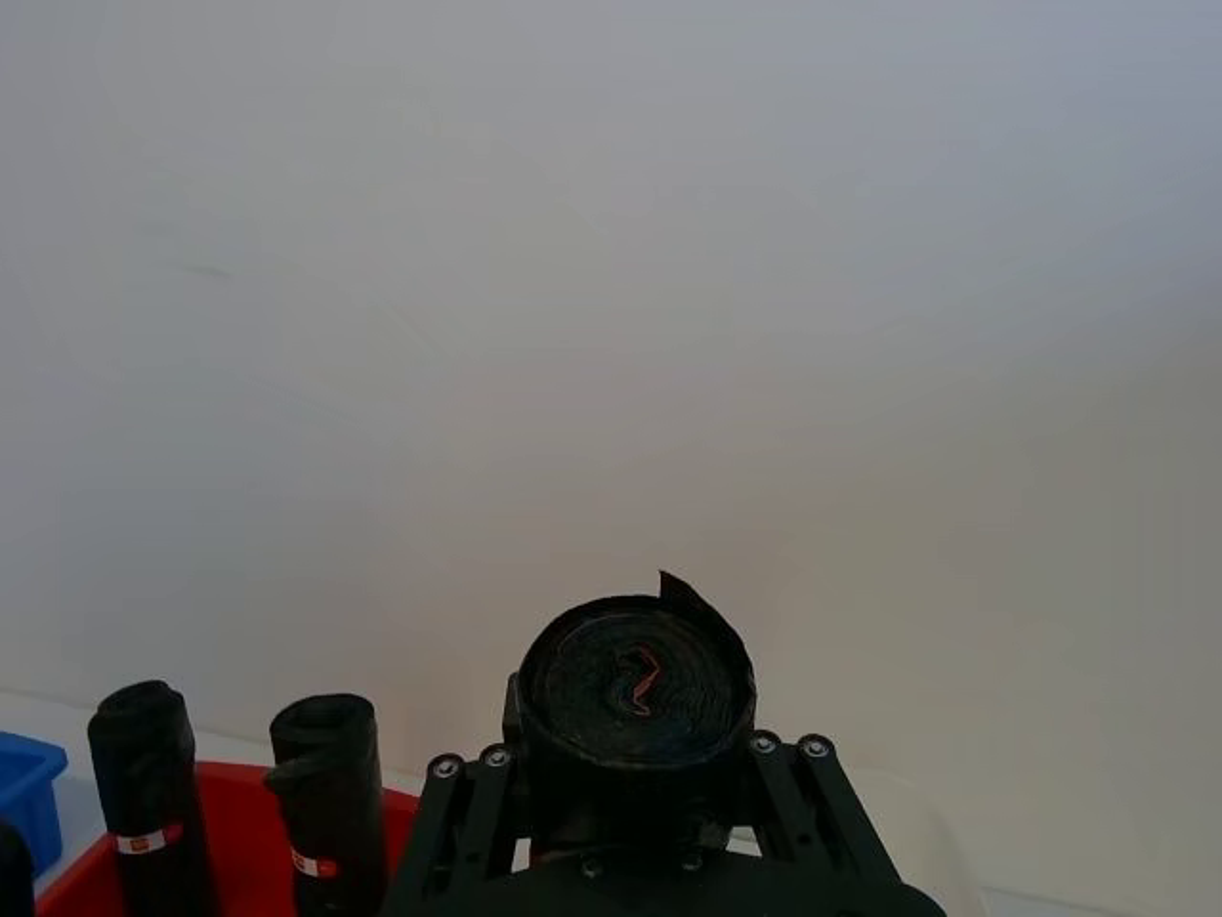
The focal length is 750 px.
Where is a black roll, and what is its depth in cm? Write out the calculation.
Pixel: (325, 778)
Edge pixels: (281, 809), (380, 803)
Size in pixels = sqrt((380 - 281)^2 + (809 - 803)^2) = 99 px
Physical size ≈ 4.5 cm
Distance = focal length * physical size / size in pixels = 750 * 4.5 / 99 = 34.1 cm
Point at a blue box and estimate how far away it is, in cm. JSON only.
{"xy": [31, 763], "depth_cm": 45.1}
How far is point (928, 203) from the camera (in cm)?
37.5
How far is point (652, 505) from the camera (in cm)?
45.2
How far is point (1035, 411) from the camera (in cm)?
39.4
